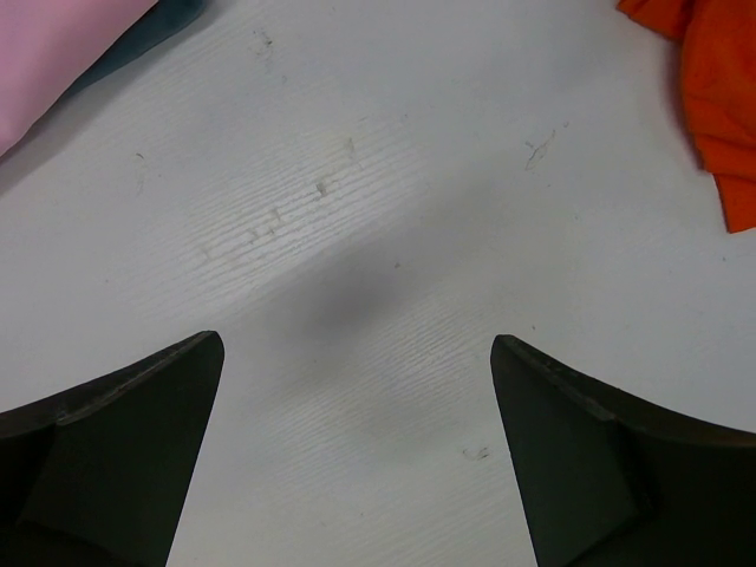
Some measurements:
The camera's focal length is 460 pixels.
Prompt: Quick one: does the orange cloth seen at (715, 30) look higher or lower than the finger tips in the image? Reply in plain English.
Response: The orange cloth seen at (715, 30) is higher in the image.

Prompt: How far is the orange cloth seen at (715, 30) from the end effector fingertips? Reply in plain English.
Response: Around 11.5 in to the orange cloth seen at (715, 30).

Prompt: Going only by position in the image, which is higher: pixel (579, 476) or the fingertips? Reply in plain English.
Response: The fingertips are higher in the image.

